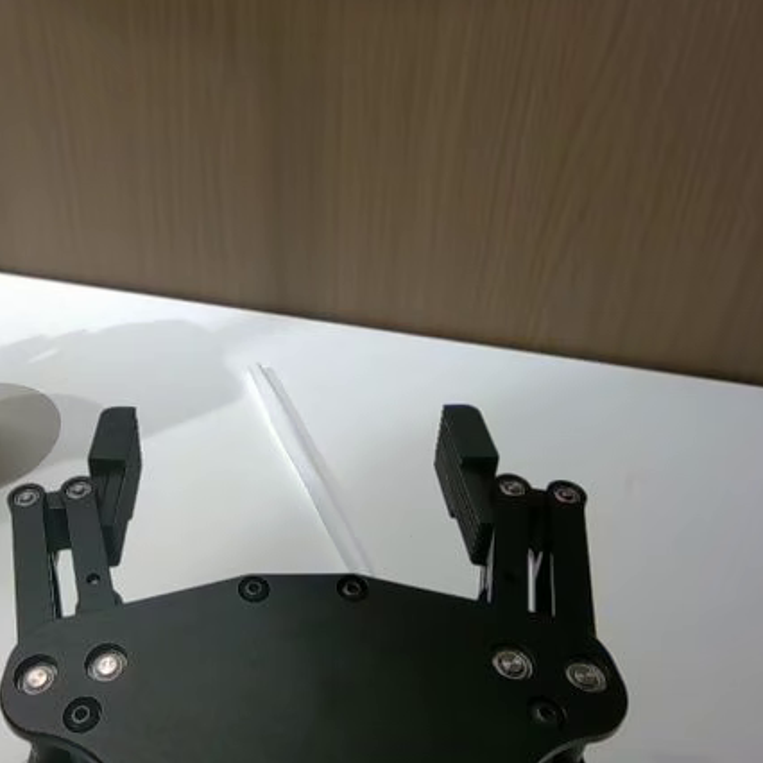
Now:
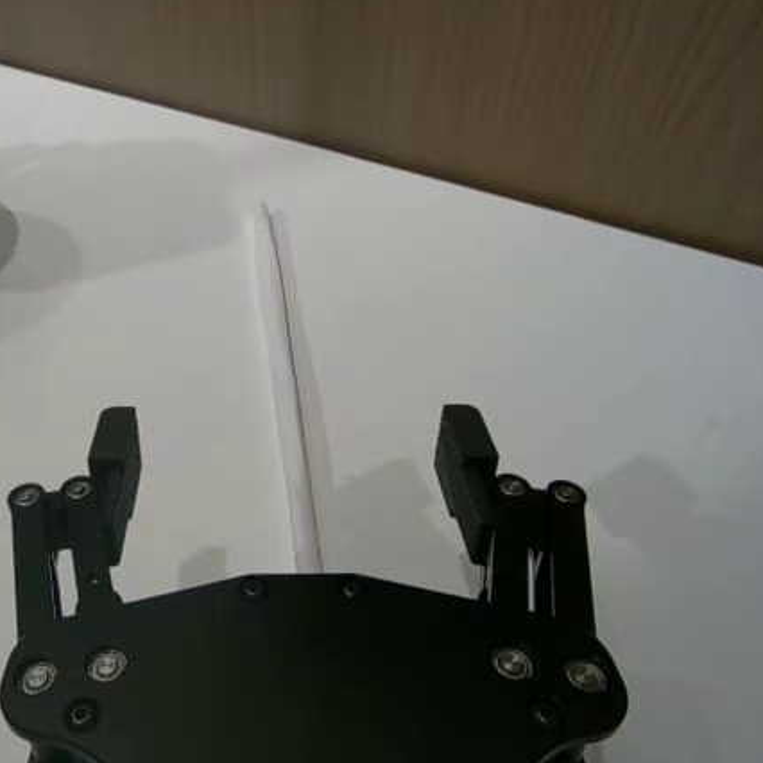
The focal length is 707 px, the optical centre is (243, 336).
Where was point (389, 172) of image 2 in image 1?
[345, 328]
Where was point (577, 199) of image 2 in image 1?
[492, 332]
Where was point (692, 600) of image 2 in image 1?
[657, 609]
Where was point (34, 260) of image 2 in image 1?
[80, 432]
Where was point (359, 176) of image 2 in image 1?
[322, 333]
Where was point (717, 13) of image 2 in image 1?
[564, 200]
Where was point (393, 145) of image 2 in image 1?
[345, 307]
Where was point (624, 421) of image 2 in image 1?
hidden
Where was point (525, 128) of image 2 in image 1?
[446, 284]
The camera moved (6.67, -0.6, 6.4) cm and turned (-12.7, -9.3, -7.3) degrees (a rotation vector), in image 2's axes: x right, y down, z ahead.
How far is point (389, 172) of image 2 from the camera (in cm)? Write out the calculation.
Same point in image 1: (345, 328)
Lens distortion: small
Corrected for the turn = (345, 328) rotated by (12.7, 9.3, 7.3) degrees = (481, 187)
Parallax in x = 481 - 389 = 92 px
Pixels from centre = 481 - 243 = 238 px
Depth = (focal length × move right - pixels from centre × move ahead) / parallax = (707 × 6.67 - 238 × 6.4) / 92 = (4715.69 - 1523.2) / 92 = 3192.49 / 92 = 34.7 cm
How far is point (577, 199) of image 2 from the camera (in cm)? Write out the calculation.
Same point in image 1: (492, 332)
Lens distortion: small
Corrected for the turn = (492, 332) rotated by (12.7, 9.3, 7.3) degrees = (646, 209)
Parallax in x = 646 - 577 = 69 px
Pixels from centre = 646 - 243 = 403 px
Depth = (focal length × move right - pixels from centre × move ahead) / parallax = (707 × 6.67 - 403 × 6.4) / 69 = (4715.69 - 2579.2) / 69 = 2136.49 / 69 = 31.0 cm
